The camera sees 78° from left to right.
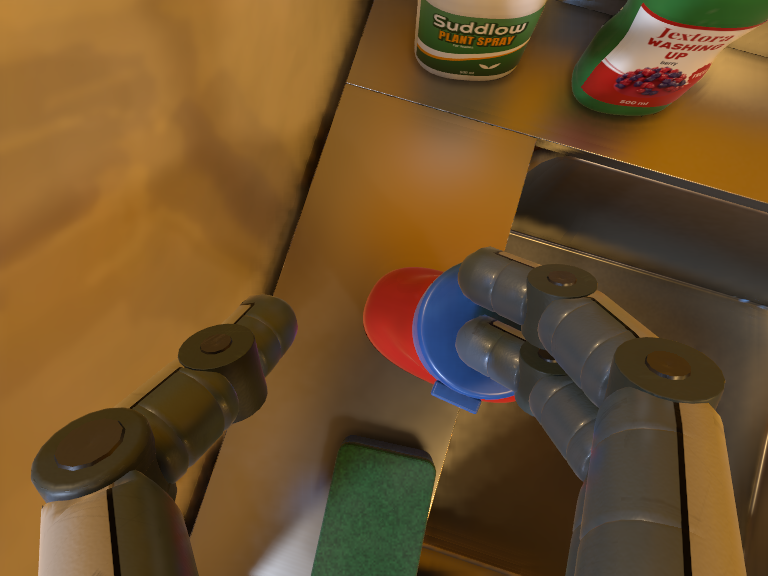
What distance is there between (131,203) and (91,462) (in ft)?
0.405

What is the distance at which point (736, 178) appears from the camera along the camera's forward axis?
354 millimetres

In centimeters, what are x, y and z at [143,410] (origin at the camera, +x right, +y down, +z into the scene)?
(-4.2, 2.1, 8.2)

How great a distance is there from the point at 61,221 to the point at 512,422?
52.6cm

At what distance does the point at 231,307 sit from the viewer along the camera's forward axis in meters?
0.301

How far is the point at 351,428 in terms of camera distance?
0.335 metres

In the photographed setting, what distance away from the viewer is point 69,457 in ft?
0.237

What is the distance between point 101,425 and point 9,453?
0.104 metres

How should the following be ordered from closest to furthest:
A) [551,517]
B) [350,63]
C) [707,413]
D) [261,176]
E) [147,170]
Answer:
1. [707,413]
2. [147,170]
3. [261,176]
4. [350,63]
5. [551,517]

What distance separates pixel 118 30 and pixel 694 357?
16.8cm

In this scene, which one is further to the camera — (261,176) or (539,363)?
(261,176)

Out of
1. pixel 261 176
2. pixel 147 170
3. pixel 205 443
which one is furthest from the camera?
pixel 261 176

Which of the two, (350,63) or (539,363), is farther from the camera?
(350,63)

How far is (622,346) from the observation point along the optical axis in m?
0.075

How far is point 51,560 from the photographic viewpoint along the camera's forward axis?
0.060 m

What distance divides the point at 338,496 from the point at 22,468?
18.4 cm

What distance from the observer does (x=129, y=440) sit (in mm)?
75

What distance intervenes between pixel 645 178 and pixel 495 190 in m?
0.125

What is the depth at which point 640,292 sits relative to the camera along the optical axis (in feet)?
1.911

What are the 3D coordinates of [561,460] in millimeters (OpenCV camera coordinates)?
(211, 205, 559)

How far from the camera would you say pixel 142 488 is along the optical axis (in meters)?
0.069

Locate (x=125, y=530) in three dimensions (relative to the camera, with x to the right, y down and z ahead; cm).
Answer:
(-3.4, 3.2, 6.2)

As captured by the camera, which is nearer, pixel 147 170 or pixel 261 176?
pixel 147 170
